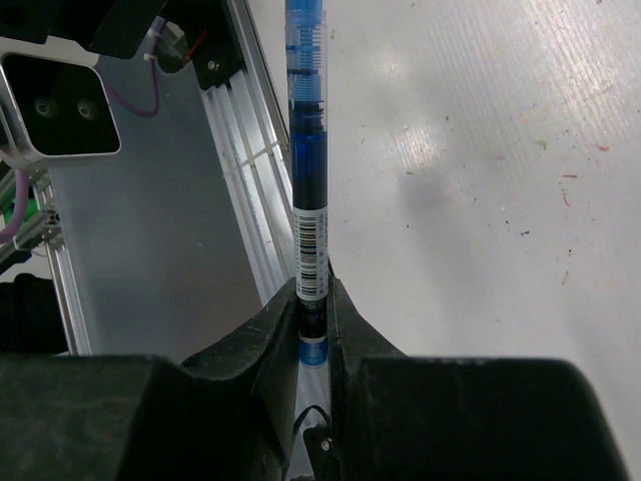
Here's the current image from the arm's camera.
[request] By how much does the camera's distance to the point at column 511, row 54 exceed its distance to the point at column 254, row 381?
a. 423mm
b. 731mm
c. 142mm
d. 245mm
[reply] d
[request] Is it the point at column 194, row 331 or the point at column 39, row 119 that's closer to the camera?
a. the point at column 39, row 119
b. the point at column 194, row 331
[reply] a
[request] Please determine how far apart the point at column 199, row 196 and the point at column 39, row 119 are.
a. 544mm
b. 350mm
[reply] b
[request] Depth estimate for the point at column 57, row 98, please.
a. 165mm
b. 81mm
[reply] a
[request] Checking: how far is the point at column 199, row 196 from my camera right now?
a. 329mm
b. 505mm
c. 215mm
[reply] b
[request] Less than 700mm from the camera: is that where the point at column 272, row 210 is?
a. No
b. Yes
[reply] b
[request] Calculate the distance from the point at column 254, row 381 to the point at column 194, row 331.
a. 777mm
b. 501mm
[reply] b
